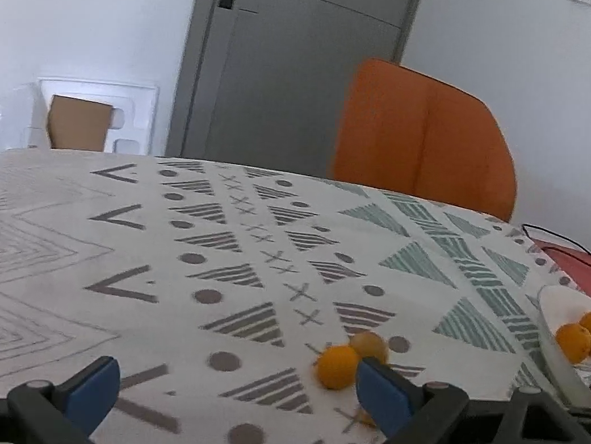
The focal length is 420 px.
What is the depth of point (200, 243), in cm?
31.6
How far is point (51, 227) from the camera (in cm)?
29.1
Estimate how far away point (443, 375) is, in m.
0.253
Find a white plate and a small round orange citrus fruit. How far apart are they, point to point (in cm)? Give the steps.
White plate: pixel (561, 304), depth ≈ 32.7 cm
Small round orange citrus fruit: pixel (336, 365), depth ≈ 22.1 cm
Difference across the image ≈ 26.4 cm
Depth difference = 32.7 − 22.1 = 10.6 cm
Straight-line distance = √(difference across the image² + depth difference²) = √(26.4² + 10.6²) = 28.4 cm
